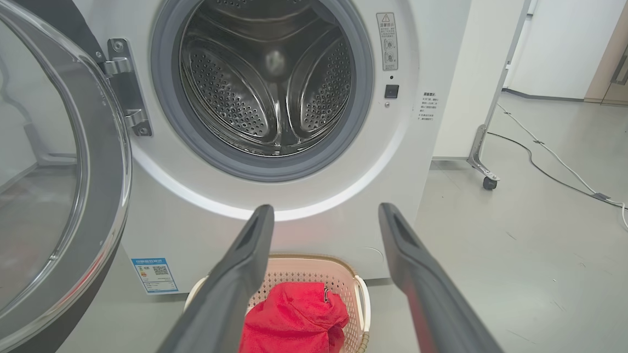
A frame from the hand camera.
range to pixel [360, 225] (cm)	54.0
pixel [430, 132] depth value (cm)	44.1
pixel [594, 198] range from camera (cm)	113.3
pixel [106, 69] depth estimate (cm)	34.4
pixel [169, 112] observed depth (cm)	40.7
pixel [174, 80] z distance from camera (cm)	39.7
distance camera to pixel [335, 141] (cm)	45.2
